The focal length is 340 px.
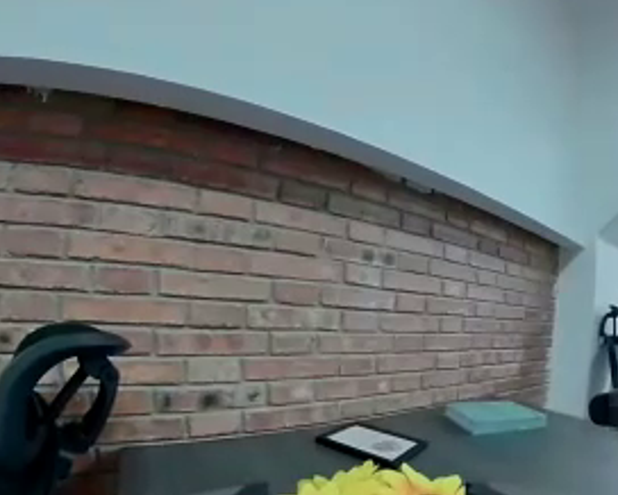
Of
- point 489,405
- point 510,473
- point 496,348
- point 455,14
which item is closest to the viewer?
point 510,473

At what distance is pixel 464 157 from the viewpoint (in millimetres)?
902

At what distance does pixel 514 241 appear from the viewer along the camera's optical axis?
1214 millimetres

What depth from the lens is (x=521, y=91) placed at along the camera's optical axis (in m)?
1.10

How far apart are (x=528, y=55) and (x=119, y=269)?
1544 millimetres

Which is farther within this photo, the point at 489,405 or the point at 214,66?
the point at 489,405

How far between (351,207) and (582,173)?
4.216 feet

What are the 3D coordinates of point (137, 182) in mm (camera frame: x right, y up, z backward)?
(-330, 132, -661)

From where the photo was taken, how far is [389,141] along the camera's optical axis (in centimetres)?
77.8

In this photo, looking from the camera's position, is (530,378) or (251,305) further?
(530,378)

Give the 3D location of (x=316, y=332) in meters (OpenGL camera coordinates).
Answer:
(0.016, -0.198, -0.789)

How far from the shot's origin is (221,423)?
66.1 cm

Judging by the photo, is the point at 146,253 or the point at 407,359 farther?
the point at 407,359

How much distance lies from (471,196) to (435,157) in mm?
211

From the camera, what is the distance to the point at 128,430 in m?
0.58

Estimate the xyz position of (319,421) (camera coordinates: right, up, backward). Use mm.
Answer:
(16, -415, -758)

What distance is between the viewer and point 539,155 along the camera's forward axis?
1.13 meters

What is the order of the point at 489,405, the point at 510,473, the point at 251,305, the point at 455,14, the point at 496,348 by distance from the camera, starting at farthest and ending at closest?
the point at 496,348, the point at 455,14, the point at 489,405, the point at 251,305, the point at 510,473

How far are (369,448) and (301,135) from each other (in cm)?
66.8

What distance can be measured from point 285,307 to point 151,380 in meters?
0.32

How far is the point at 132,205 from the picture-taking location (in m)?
0.65

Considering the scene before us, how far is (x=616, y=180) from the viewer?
4.017ft

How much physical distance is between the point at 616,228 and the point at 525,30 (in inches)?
38.71
